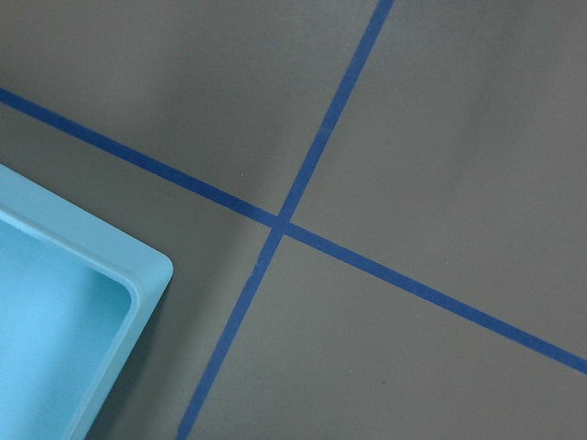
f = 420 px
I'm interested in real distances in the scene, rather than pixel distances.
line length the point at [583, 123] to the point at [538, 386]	21 centimeters
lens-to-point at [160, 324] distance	33 centimeters
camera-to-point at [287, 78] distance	32 centimeters
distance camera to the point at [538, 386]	33 centimeters
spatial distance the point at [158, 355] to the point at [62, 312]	8 centimeters
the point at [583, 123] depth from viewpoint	32 centimeters
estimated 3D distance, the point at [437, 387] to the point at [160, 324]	22 centimeters
